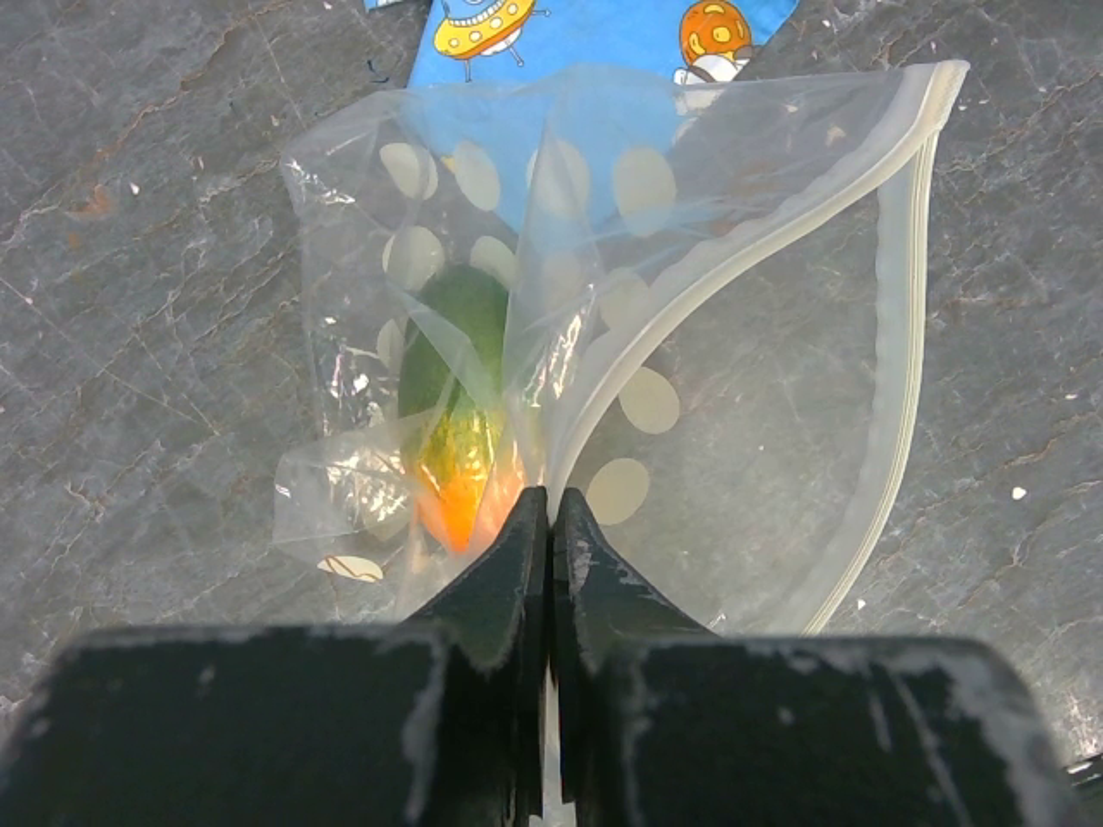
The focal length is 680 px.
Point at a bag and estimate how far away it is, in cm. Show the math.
Location: (714, 378)
Edge pixels: (306, 334), (921, 349)
Apparent span = √((921 − 306)² + (349 − 334)²) = 615 px
Physical span ≈ 29.9 cm
Depth = focal length × physical span ÷ apparent span = 680 × 29.9 ÷ 615 = 33.1 cm
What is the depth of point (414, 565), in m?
0.31
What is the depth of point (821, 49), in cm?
31.8
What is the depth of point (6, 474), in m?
0.32
